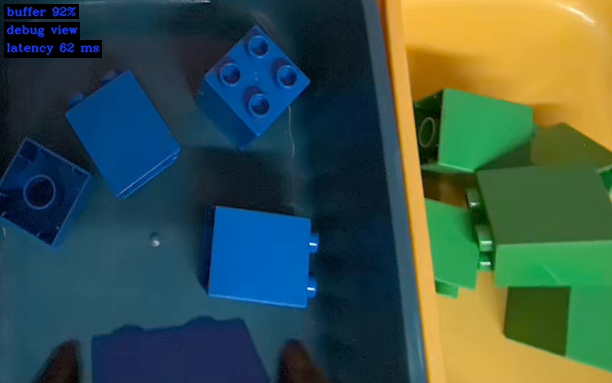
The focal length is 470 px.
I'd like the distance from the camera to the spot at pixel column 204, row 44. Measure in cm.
21.6 centimeters.
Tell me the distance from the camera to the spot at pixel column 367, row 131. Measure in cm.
18.2 centimeters.
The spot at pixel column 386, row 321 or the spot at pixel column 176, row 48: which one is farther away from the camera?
The spot at pixel column 176, row 48.
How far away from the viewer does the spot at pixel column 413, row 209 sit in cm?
17.5 centimeters.
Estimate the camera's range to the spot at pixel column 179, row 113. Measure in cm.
21.2 centimeters.
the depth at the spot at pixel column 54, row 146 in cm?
19.3 centimeters.
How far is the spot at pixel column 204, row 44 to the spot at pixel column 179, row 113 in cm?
3.4 centimeters.
